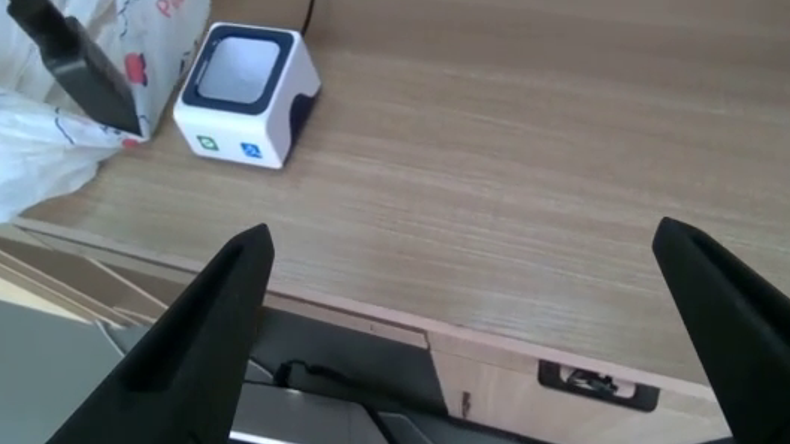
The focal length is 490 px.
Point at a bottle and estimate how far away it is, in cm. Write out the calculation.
Pixel: (87, 75)
Opposite edges: (55, 79), (97, 45)
Apparent span = √((97 - 55)² + (79 - 45)²) = 54 px
Physical span ≈ 4.7 cm
Distance = focal length · physical span / apparent span = 490 · 4.7 / 54 = 42.6 cm
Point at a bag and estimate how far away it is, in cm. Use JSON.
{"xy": [27, 147], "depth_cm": 43.1}
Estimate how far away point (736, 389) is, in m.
0.090
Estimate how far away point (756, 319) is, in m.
0.086
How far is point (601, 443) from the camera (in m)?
0.787
